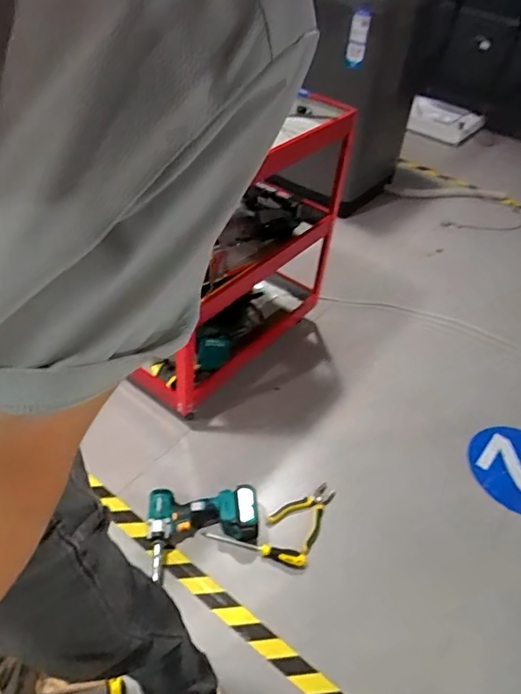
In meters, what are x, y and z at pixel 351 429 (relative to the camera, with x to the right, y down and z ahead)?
(0.270, 0.246, 1.555)

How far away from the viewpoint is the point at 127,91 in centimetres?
14.5

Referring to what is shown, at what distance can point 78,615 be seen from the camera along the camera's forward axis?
581 millimetres

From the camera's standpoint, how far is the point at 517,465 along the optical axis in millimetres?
1433

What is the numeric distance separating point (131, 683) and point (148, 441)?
21.59 inches

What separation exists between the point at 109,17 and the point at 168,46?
0.053 feet

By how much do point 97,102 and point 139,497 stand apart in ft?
4.018

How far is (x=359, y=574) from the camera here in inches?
47.32

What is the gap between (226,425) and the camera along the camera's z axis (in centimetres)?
150.0

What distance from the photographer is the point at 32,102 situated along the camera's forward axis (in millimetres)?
150

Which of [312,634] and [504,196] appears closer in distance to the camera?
[312,634]

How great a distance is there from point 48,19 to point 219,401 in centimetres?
151.1

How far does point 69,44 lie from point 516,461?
153.3cm

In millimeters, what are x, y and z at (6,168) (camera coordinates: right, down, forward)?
(-78, -55, 161)

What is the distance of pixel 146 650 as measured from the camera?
74.1 cm

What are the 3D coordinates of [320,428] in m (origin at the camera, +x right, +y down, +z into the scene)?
(0.175, 0.237, 1.519)

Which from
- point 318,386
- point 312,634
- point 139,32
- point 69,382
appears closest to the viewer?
point 139,32

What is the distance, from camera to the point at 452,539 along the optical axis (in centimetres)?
126.8

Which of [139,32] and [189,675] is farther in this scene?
[189,675]

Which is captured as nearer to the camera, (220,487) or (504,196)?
(220,487)

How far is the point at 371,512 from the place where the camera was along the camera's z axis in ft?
4.352

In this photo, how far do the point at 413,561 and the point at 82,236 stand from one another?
127.1 centimetres

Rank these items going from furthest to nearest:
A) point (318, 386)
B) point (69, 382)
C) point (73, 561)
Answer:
point (318, 386)
point (73, 561)
point (69, 382)
